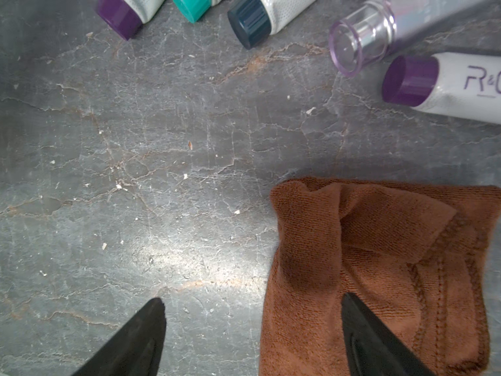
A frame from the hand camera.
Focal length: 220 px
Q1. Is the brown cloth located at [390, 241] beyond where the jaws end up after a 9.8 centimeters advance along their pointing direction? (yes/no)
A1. No

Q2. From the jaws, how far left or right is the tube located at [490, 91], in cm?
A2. 14.1 centimeters right to line up with the tube located at [490, 91].

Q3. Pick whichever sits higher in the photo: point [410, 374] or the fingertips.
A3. In the photo, the fingertips appear higher than point [410, 374].

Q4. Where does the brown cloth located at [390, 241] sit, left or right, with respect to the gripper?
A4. Right, that's it.

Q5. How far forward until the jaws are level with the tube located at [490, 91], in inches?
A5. About 3.2 inches, forward only.

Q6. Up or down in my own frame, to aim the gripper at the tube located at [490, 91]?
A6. For pointing at the tube located at [490, 91], the required vertical shift in the tool frame is up.

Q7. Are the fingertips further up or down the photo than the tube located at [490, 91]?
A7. The fingertips are further down in the photo.

